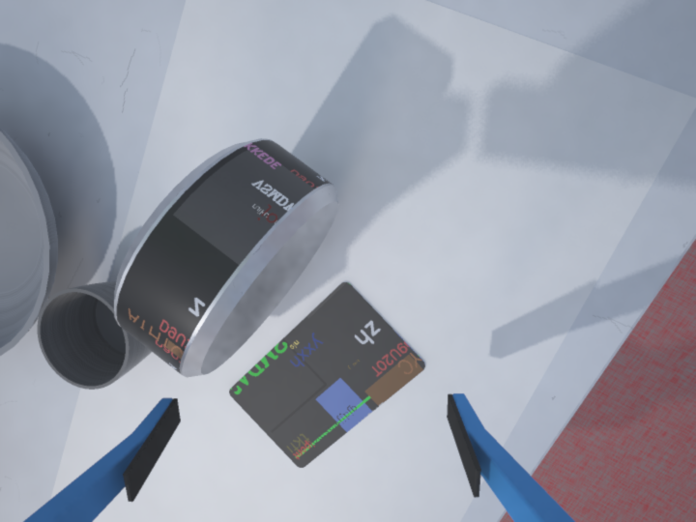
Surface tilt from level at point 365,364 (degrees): 0
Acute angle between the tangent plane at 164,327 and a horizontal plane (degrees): 18
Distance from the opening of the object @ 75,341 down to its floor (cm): 3
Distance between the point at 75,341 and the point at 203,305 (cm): 13
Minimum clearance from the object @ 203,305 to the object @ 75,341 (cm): 2
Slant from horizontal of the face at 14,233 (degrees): 0
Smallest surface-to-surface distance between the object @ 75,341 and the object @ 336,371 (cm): 4
